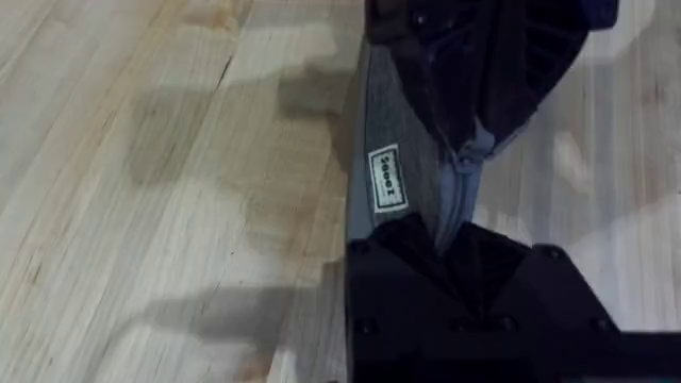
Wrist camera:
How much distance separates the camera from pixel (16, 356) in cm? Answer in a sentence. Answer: Seen from the camera, pixel (16, 356) lies at a depth of 21.0 cm.
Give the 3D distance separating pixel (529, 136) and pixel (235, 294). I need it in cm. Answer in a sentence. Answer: The vector from pixel (529, 136) to pixel (235, 294) has a length of 23.6 cm.
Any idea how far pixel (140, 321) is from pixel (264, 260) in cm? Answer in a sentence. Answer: The distance separating pixel (140, 321) and pixel (264, 260) is roughly 7.7 cm.
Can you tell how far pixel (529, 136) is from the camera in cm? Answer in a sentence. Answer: The camera sees pixel (529, 136) at a depth of 28.9 cm.
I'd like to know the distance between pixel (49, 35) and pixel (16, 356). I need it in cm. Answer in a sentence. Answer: The distance from pixel (49, 35) to pixel (16, 356) is 21.7 cm.
